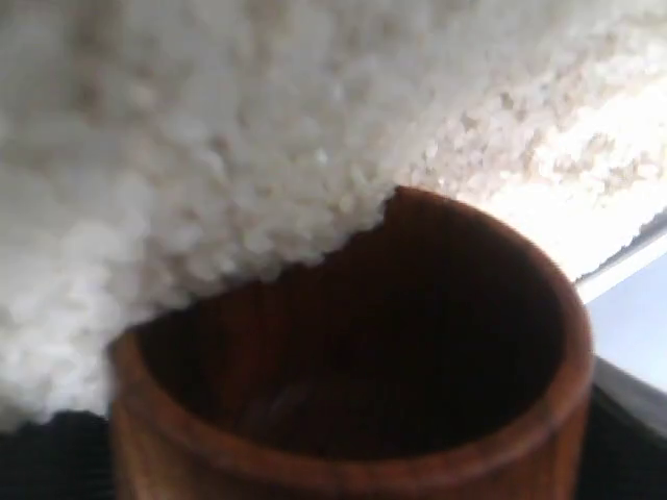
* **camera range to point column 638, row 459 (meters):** 0.072
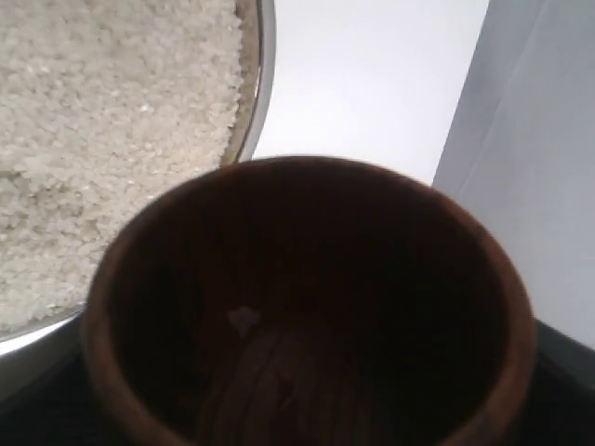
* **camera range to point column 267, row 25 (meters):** 0.199
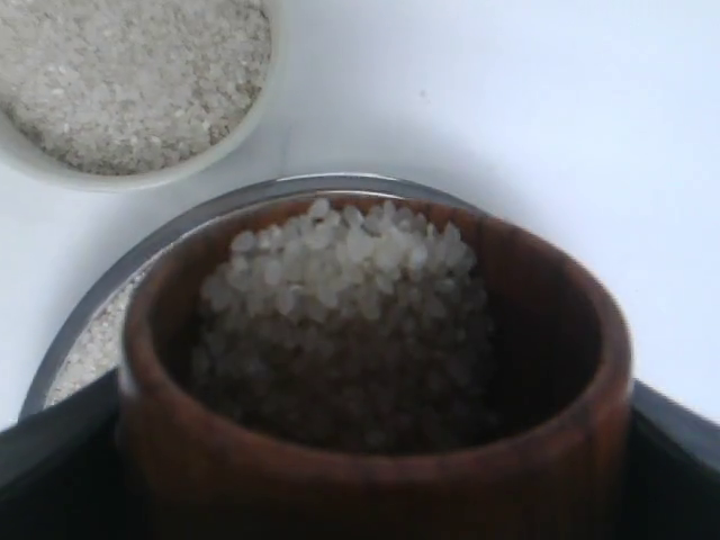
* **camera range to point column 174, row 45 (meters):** 0.210
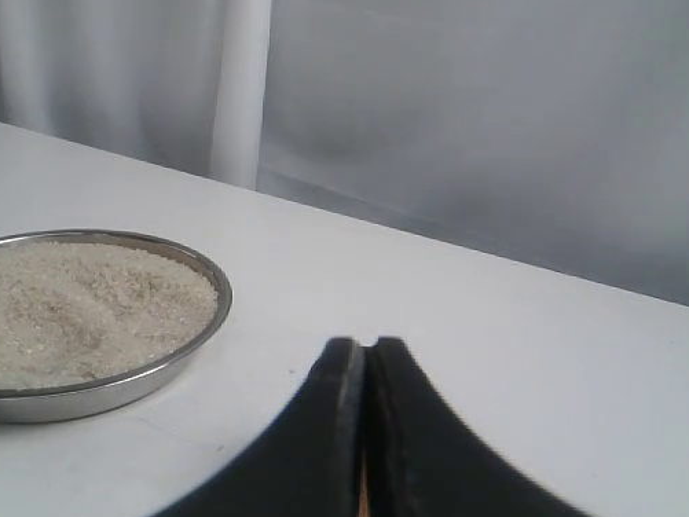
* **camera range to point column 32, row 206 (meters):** 0.713
